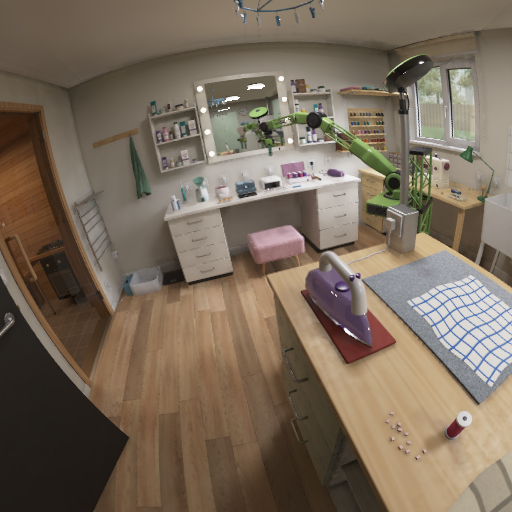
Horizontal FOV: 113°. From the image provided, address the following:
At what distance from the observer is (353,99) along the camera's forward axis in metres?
2.529

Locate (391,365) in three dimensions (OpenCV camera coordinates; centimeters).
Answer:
(30.0, 24.2, 48.6)

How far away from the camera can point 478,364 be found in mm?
397

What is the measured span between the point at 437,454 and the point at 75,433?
1.371m

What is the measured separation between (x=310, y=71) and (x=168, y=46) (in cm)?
151.0

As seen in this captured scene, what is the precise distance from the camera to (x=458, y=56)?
1.413 metres

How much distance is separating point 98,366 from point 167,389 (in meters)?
0.717

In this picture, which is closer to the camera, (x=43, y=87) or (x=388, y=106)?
(x=43, y=87)

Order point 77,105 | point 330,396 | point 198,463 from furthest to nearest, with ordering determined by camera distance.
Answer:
1. point 77,105
2. point 198,463
3. point 330,396

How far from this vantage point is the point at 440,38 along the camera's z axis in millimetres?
1447

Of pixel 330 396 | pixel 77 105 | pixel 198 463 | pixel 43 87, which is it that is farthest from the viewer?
pixel 77 105

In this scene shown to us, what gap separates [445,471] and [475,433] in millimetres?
102

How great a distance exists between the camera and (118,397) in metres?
1.439

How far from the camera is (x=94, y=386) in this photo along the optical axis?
1.520 metres

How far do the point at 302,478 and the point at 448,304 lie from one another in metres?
1.032

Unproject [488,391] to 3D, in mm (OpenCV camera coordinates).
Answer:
(486, 283, 334)

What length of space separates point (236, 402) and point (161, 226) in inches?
79.84

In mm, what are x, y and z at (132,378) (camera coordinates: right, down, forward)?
(-894, 887, 1592)

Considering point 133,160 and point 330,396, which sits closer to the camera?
point 330,396

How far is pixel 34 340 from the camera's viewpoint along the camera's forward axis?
734 mm

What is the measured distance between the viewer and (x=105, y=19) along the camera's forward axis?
918mm

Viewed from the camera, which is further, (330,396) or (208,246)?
(208,246)

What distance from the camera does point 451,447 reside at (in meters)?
0.280
